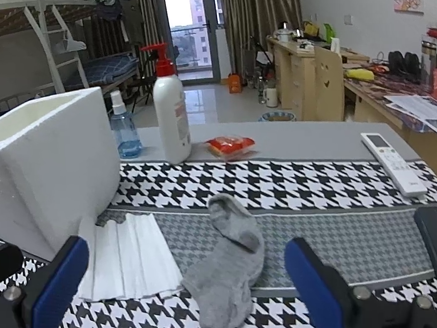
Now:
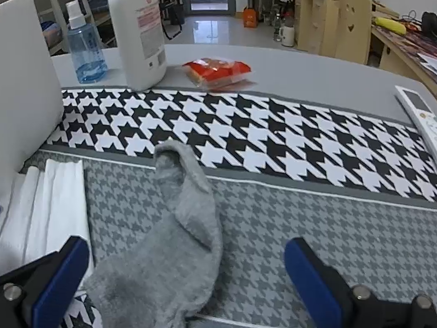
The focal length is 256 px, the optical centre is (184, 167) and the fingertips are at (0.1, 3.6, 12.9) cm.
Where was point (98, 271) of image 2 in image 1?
[189, 273]
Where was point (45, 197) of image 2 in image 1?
[133, 238]
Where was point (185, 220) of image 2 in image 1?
[238, 236]
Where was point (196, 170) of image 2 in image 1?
[240, 207]
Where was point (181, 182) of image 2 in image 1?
[228, 218]
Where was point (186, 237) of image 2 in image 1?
[237, 248]
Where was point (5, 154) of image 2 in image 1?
[86, 211]
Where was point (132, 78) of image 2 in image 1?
[171, 154]
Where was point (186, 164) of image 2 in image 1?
[234, 204]
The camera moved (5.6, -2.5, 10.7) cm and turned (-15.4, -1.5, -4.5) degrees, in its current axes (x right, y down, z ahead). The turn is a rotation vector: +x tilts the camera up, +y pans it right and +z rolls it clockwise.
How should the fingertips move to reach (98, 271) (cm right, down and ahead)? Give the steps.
Same point in image 1: (189, 273)
Lens distortion: too large to triangulate
Depth ≈ 13.8 cm
Right of the camera ≈ -5.2 cm
Down from the camera ≈ 6.2 cm
From the fingertips = (right, down, depth) - fingertips = (-5.2, 6.2, 13.8) - (0.1, 3.6, 12.9) = (-5.3, 2.6, 0.9) cm
Between the fingers? no
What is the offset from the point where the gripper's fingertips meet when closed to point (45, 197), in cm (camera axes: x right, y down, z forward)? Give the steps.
Same point in image 1: (133, 238)
Lens distortion: too large to triangulate
Depth ≈ 18.4 cm
Right of the camera ≈ -11.3 cm
Down from the camera ≈ 2.4 cm
From the fingertips = (right, down, depth) - fingertips = (-11.3, 2.4, 18.4) - (0.1, 3.6, 12.9) = (-11.4, -1.2, 5.5) cm
Between the fingers? no
